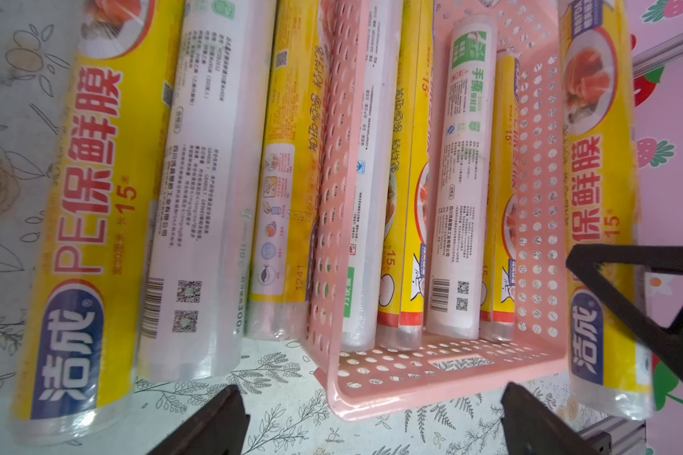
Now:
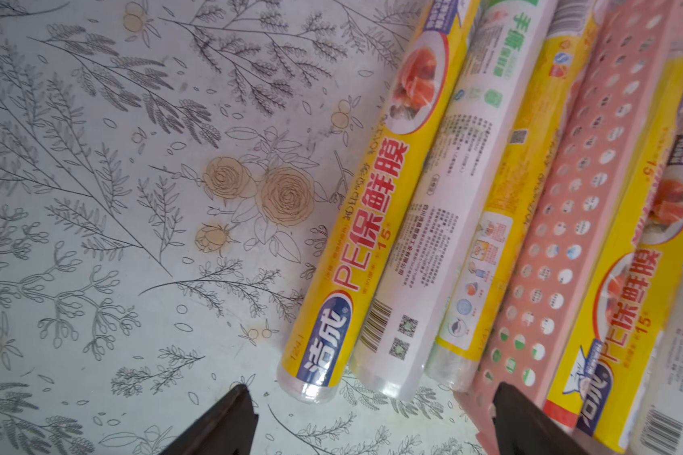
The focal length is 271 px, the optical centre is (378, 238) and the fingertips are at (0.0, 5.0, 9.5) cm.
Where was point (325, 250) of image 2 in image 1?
[41, 238]
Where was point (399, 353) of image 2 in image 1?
[186, 326]
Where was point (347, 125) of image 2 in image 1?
[43, 66]
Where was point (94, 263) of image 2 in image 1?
out of view
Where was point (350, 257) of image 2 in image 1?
[72, 233]
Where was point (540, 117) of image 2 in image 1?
[296, 34]
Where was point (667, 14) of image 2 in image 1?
out of view
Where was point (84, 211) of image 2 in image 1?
out of view
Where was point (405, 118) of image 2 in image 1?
[104, 37]
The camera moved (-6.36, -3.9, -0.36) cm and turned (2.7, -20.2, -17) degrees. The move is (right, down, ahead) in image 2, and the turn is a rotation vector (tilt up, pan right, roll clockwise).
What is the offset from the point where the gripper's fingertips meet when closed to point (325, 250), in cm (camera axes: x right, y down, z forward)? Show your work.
Match in image 1: (41, 238)
Lens distortion: small
Corrected for the turn = (41, 238) rotated by (-2.7, 20.2, 17) degrees = (224, 189)
Disparity in x = 224 − 325 = -101 px
Pixels from centre = 224 − 378 = -154 px
Depth = (focal length × move right − pixels from centre × move ahead) ÷ disparity = (271 × (-6.36) − (-154) × (-0.36)) ÷ (-101) = (-1723.56 − 55.44) ÷ (-101) = -1779 ÷ (-101) = 17.6 cm
Right of the camera = (x − centre x) × depth ÷ focal length = (325 − 378) × 17.6 ÷ 271 = -3.4 cm
Down from the camera = (y − centre y) × depth ÷ focal length = (250 − 238) × 17.6 ÷ 271 = 0.8 cm
Offset = (right, down, depth) − fingertips = (-3.4, 0.8, 17.6) − (0.0, 5.0, 9.5) = (-3.4, -4.2, 8.1) cm
If I closed now, would that point be between the fingertips? no
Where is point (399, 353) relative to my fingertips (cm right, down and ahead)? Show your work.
Match in image 1: (186, 326)
Lens distortion: small
Corrected for the turn = (186, 326) rotated by (-2.7, 20.2, 17) degrees = (287, 286)
Disparity in x = 287 − 399 = -112 px
Pixels from centre = 287 − 378 = -91 px
Depth = (focal length × move right − pixels from centre × move ahead) ÷ disparity = (271 × (-6.36) − (-91) × (-0.36)) ÷ (-112) = (-1723.56 − 32.76) ÷ (-112) = -1756.32 ÷ (-112) = 15.7 cm
Right of the camera ≈ 1.2 cm
Down from the camera ≈ 6.2 cm
Offset = (right, down, depth) − fingertips = (1.2, 6.2, 15.7) − (0.0, 5.0, 9.5) = (1.2, 1.2, 6.2) cm
If I closed now, would that point be between the fingertips? no
